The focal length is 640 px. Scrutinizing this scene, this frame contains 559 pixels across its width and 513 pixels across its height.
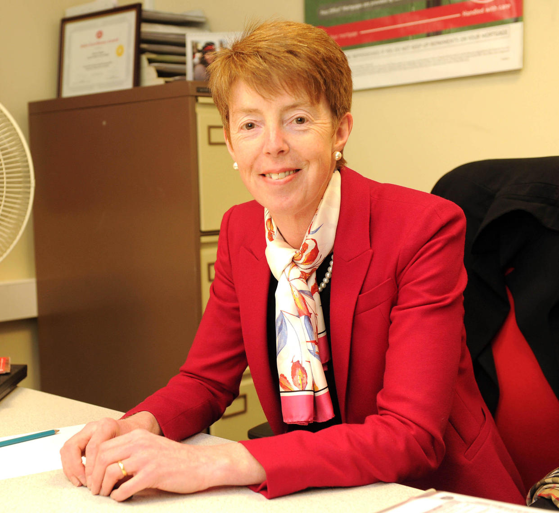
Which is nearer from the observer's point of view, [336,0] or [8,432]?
[8,432]

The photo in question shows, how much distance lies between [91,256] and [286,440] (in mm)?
1478

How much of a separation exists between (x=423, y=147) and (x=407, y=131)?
0.08 m

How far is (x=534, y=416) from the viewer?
116 cm

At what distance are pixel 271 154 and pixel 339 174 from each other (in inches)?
6.9

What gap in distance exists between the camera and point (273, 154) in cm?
105

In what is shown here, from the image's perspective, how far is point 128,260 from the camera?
2.04 metres

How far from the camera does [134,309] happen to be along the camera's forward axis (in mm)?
2051

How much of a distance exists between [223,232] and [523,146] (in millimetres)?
968

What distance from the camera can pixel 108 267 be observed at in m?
2.10

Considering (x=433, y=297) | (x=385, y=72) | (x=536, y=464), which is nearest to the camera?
(x=433, y=297)

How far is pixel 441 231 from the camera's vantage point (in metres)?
1.02

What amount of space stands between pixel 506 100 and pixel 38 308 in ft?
5.68

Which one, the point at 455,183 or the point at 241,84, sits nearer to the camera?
the point at 241,84

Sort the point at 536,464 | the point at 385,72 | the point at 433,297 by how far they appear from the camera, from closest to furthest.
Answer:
the point at 433,297, the point at 536,464, the point at 385,72

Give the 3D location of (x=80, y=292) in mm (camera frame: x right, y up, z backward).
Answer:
(-680, -123, -2207)

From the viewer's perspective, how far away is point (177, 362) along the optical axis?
194 cm

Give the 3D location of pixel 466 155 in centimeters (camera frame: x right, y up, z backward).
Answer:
(55, 30, -191)

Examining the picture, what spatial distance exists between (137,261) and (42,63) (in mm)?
950

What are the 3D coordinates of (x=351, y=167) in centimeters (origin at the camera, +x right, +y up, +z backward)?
(25, 30, -221)

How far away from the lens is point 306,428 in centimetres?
116

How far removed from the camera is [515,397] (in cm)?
118
